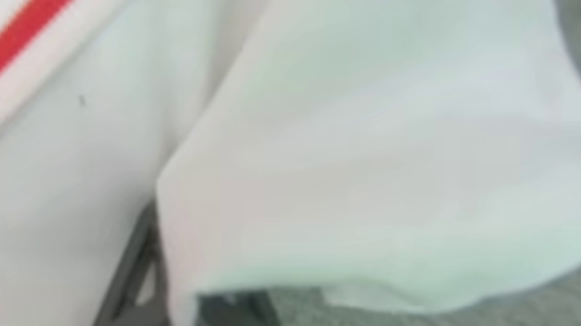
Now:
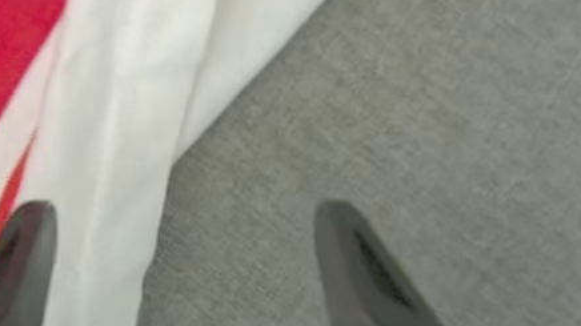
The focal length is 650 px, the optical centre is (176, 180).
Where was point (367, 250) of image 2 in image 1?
on the gripper
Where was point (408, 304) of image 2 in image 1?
on the gripper
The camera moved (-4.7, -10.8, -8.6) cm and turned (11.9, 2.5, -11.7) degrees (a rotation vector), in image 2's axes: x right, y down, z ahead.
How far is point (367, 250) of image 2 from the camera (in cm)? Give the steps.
Same point in image 1: it moves with the camera, so can't triangulate
Depth by eye ≈ 9.1 cm
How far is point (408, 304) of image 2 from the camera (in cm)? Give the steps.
Same point in image 1: it moves with the camera, so can't triangulate
Depth by eye ≈ 8.2 cm
